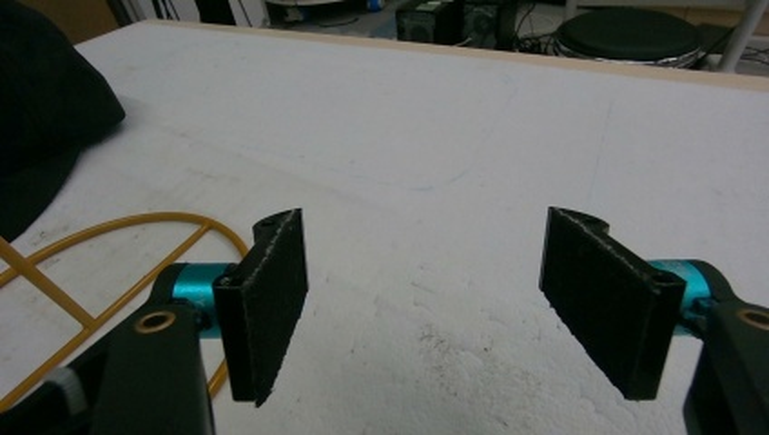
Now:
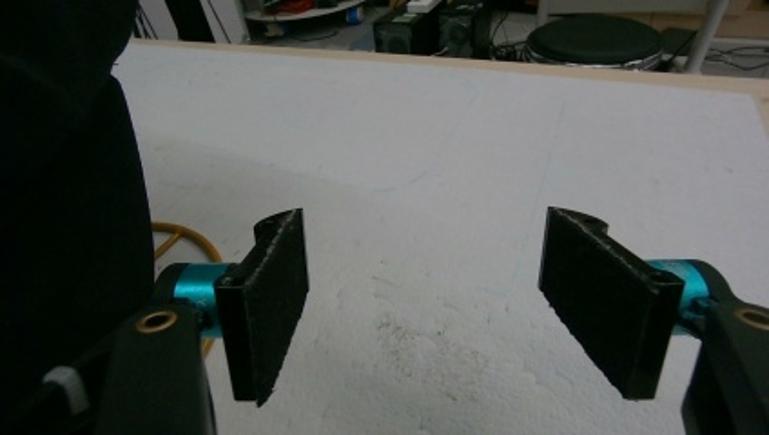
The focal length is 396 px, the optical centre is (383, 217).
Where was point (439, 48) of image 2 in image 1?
[462, 38]
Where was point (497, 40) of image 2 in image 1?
[522, 32]
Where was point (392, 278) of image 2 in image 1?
[433, 285]
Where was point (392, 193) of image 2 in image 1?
[430, 192]
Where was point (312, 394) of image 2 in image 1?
[351, 409]
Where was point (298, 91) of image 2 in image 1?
[327, 79]
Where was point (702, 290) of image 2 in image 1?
on the gripper
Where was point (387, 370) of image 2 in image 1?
[430, 388]
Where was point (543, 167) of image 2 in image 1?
[591, 171]
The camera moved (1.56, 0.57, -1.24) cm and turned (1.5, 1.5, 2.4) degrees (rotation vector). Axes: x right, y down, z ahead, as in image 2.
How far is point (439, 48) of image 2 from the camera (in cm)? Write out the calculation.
In image 1: (462, 38)
Lens distortion: small
Corrected for the turn = (462, 38) rotated by (-1.5, -1.5, -2.4) degrees = (443, 48)
Parallax in x = 443 - 439 = 4 px, too small to triangulate
Estimated depth ≈ 158.9 cm
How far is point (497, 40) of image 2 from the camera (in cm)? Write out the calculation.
In image 1: (522, 32)
Lens distortion: small
Corrected for the turn = (522, 32) rotated by (-1.5, -1.5, -2.4) degrees = (501, 41)
Parallax in x = 501 - 497 = 4 px, too small to triangulate
Estimated depth ≈ 172.7 cm
